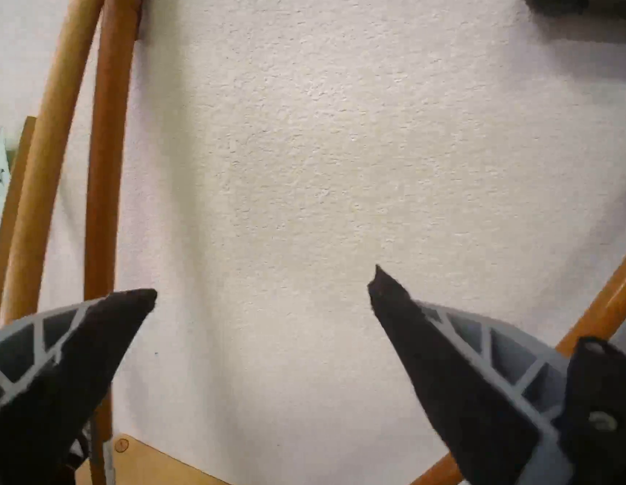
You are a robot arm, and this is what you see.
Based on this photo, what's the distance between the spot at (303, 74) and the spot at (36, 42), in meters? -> 0.359m
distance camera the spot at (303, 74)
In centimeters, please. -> 29.0cm
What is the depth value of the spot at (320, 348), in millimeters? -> 399mm
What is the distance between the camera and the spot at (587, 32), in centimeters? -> 22.3cm
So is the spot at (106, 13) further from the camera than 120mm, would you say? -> yep
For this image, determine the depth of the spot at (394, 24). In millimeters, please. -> 258mm
